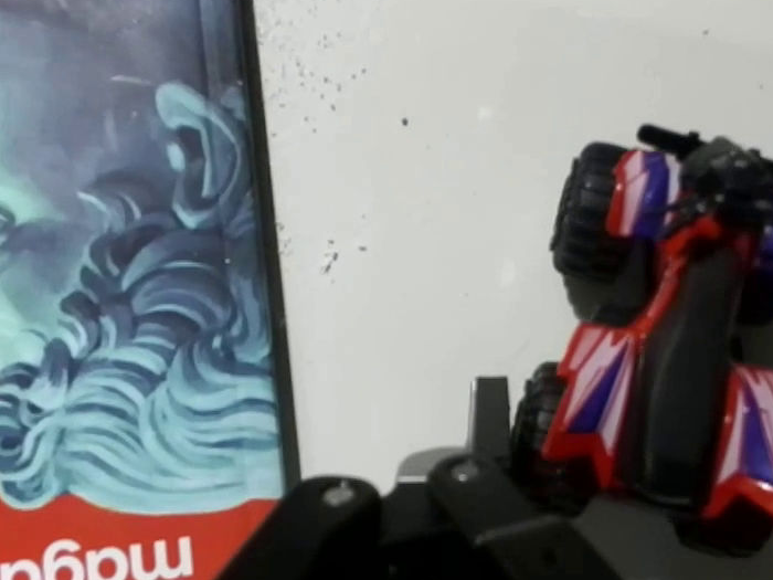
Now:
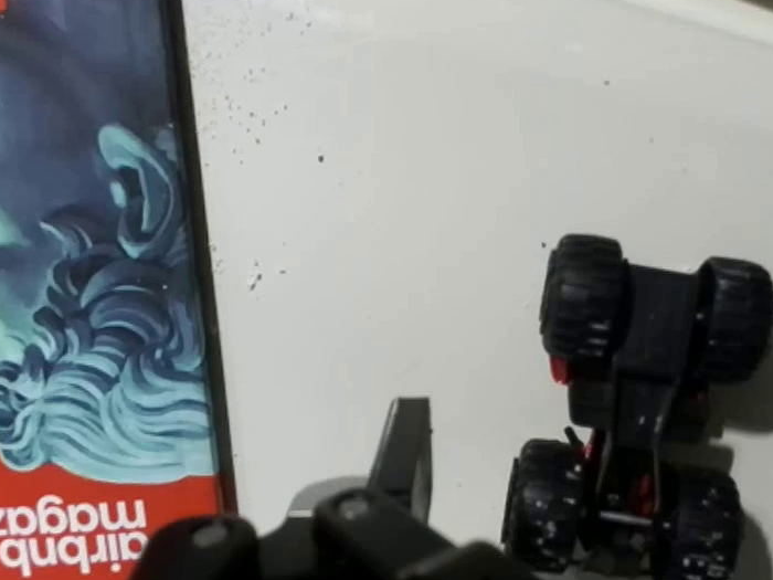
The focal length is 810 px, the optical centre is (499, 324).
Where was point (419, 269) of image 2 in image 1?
[521, 234]
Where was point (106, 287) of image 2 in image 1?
[155, 264]
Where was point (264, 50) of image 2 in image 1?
[339, 15]
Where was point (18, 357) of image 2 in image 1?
[36, 357]
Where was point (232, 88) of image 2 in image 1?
[304, 54]
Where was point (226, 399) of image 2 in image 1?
[295, 406]
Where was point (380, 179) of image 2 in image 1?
[472, 140]
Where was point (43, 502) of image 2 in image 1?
[53, 551]
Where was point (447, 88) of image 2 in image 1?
[539, 45]
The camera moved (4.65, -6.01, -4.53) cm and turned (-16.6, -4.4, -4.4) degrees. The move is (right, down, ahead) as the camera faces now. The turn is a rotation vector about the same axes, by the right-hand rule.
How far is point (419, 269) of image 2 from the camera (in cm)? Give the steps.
Same point in image 1: (521, 234)
Lens distortion: small
Without the rotation = (521, 234) rotated by (16.6, 4.4, 4.4) degrees = (605, -15)
Disparity in y = -15 − 269 = -284 px
Pixels from centre = -15 − 324 = -339 px
Depth = (focal length × move down − pixels from centre × move ahead) ÷ disparity = (810 × (-6.01) − (-339) × (-4.53)) ÷ (-284) = (-4868.1 − 1535.67) ÷ (-284) = -6403.77 ÷ (-284) = 22.5 cm
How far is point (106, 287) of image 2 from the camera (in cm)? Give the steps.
Same point in image 1: (155, 264)
Lens distortion: small
Without the rotation = (155, 264) rotated by (16.6, 4.4, 4.4) degrees = (220, -4)
Disparity in y = -4 − 287 = -291 px
Pixels from centre = -4 − 324 = -328 px
Depth = (focal length × move down − pixels from centre × move ahead) ÷ disparity = (810 × (-6.01) − (-328) × (-4.53)) ÷ (-291) = (-4868.1 − 1485.84) ÷ (-291) = -6353.94 ÷ (-291) = 21.8 cm
